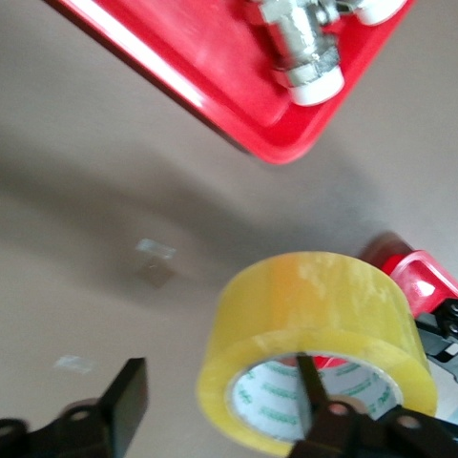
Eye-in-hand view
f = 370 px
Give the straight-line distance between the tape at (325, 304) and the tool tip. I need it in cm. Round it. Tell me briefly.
Right now, the tape at (325, 304) is 6 centimetres from the gripper tips.
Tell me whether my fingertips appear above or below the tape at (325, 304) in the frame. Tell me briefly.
The fingertips appear below the tape at (325, 304) in the frame.
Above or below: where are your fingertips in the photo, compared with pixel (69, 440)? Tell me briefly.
In the photo, the fingertips are above pixel (69, 440).
